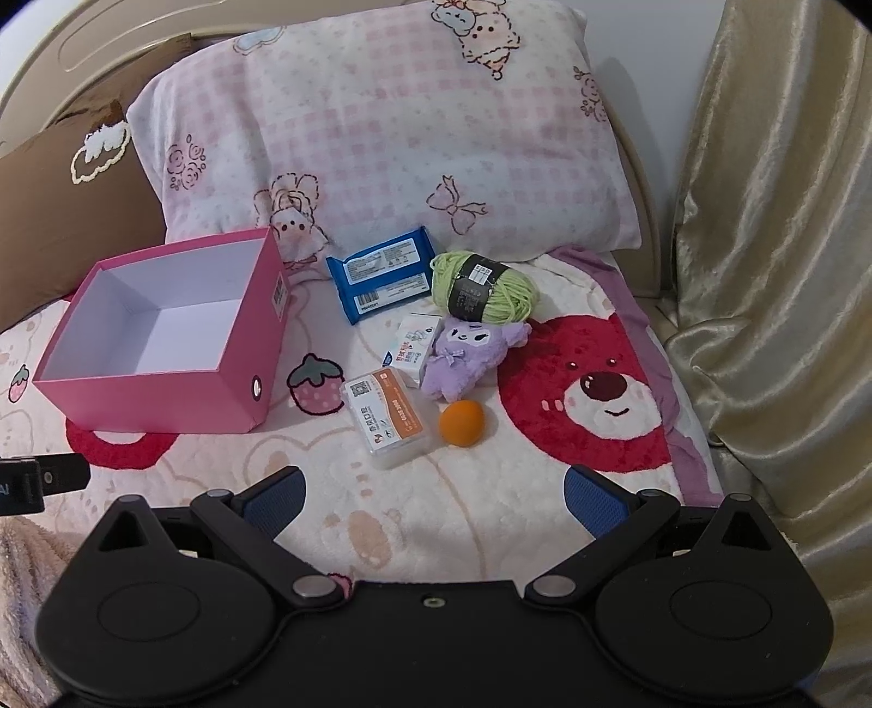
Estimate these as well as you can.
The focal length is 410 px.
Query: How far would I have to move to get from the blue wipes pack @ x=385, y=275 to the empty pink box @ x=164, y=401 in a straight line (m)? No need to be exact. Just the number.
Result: 0.28
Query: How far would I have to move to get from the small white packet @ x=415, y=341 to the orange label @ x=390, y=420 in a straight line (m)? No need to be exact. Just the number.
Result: 0.11
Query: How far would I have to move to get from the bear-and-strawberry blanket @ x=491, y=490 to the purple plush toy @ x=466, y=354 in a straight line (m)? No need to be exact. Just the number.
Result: 0.13
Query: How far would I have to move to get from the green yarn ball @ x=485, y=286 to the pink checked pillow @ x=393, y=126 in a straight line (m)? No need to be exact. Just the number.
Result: 0.24
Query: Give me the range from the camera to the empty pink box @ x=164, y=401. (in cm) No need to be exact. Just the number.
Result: 33
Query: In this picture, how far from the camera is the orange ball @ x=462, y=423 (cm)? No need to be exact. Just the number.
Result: 36
